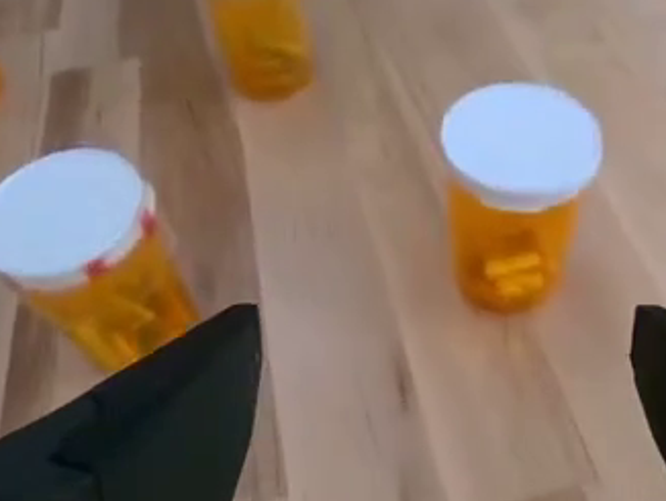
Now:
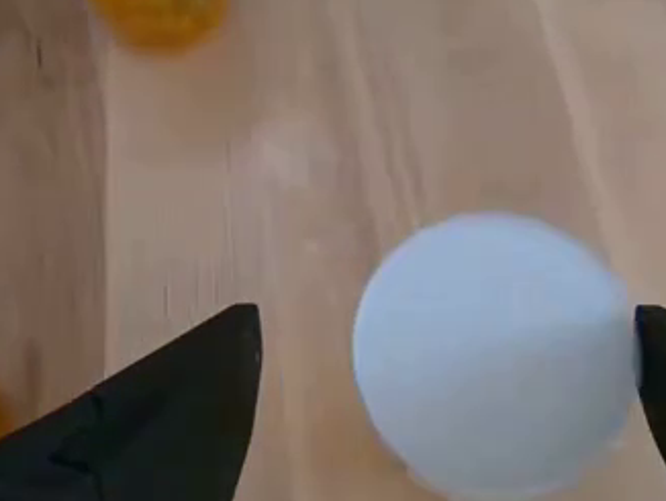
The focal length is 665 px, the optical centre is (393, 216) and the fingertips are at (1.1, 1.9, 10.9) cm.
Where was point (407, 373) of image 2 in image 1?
[488, 162]
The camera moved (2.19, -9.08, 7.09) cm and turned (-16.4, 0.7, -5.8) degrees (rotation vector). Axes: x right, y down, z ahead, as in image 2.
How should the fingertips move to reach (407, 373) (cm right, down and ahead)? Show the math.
In image 1: (488, 162)
Lens distortion: small
With the camera's turn undone = (488, 162) rotated by (16.4, -0.7, 5.8) degrees = (501, -29)
Parallax in y = -29 - 373 = -402 px
Pixels from centre = -29 - 216 = -245 px
Depth = (focal length * move down - pixels from centre * move ahead) / parallax = (665 * (-9.08) - (-245) * 7.09) / (-402) = (-6038.2 - (-1737.05)) / (-402) = -4301.15 / (-402) = 10.7 cm
Right of the camera = (x - centre x) * depth / focal length = (407 - 393) * 10.7 / 665 = 0.2 cm
Down from the camera = (y - centre y) * depth / focal length = (373 - 216) * 10.7 / 665 = 2.5 cm
Offset = (right, down, depth) - fingertips = (0.2, 2.5, 10.7) - (1.1, 1.9, 10.9) = (-0.9, 0.6, -0.2) cm
Between the fingers? yes
